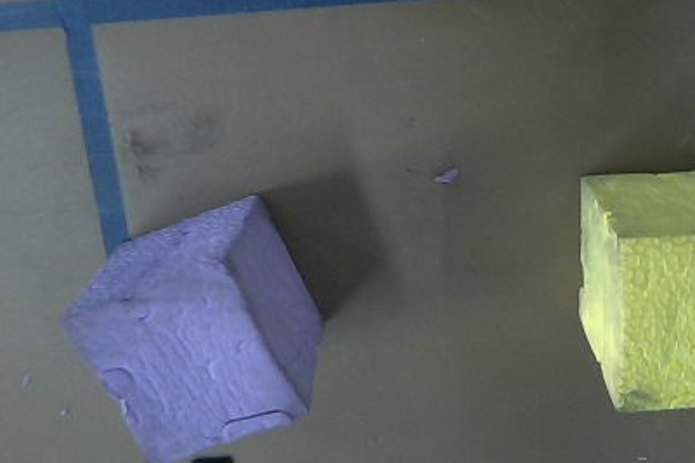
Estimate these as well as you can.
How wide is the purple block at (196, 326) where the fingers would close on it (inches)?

3.0

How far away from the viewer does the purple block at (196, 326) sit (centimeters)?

25.0

